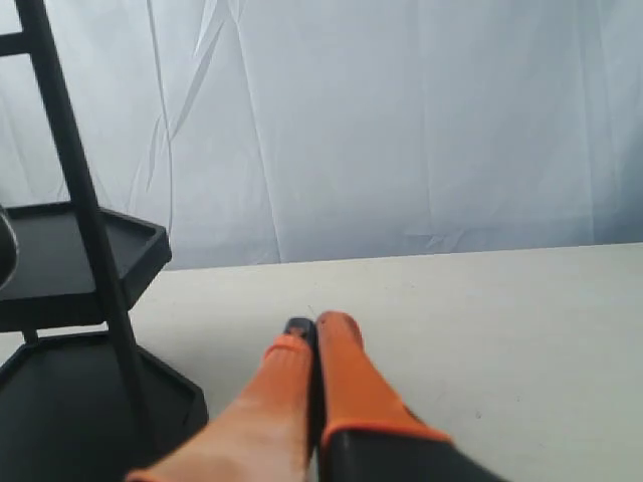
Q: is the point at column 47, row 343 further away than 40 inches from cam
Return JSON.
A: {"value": false}
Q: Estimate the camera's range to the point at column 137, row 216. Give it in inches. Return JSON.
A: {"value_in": 31.5}
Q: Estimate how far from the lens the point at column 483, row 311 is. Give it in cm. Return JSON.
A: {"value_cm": 55.1}
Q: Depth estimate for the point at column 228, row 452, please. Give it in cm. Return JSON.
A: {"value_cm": 6.4}
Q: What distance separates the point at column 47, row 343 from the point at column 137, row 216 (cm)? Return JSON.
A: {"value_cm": 27.7}
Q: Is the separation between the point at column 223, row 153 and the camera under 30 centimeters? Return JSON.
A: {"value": false}
